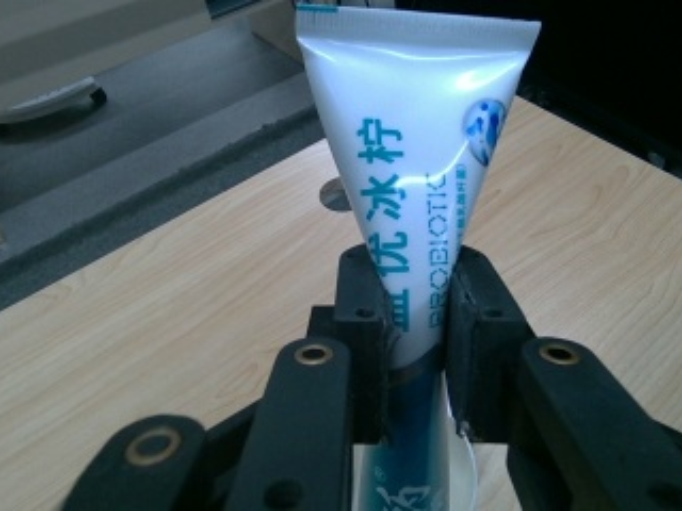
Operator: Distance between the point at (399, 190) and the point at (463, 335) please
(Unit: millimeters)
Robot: 28
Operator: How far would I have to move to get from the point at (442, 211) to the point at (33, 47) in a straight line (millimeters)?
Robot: 1336
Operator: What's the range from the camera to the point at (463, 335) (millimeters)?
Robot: 81
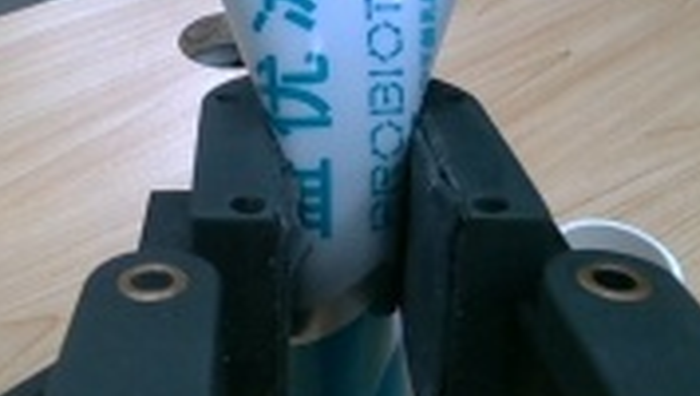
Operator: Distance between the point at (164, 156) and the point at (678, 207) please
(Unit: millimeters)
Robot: 183
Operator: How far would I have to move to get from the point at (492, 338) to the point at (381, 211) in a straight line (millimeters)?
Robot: 19
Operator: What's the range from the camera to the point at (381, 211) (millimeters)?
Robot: 94
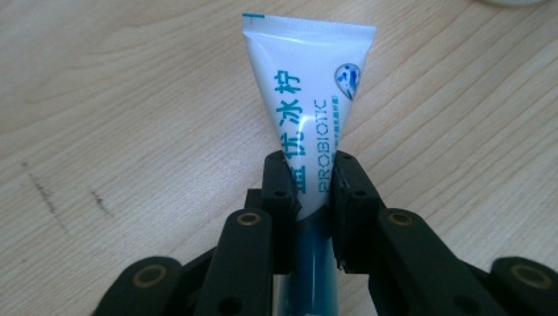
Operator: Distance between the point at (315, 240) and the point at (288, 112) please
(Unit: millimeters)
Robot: 41
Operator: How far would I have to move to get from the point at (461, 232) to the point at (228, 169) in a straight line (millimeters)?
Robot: 115
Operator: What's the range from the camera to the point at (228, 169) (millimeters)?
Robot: 138
